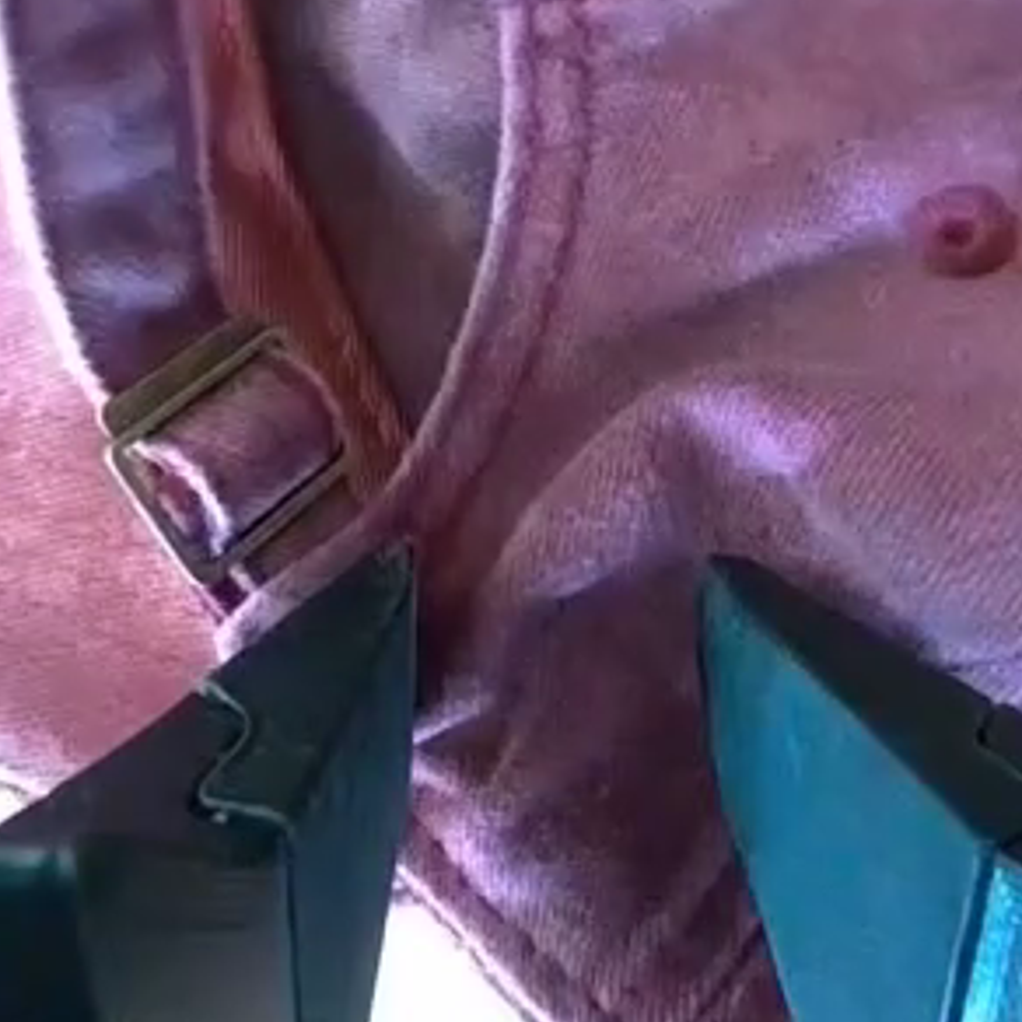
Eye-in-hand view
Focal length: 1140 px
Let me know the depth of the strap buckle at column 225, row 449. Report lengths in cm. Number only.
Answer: 11.9
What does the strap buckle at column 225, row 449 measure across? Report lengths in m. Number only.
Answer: 0.023
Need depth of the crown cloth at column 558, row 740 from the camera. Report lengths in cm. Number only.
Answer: 11.9
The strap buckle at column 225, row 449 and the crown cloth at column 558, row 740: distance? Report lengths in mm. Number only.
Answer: 46
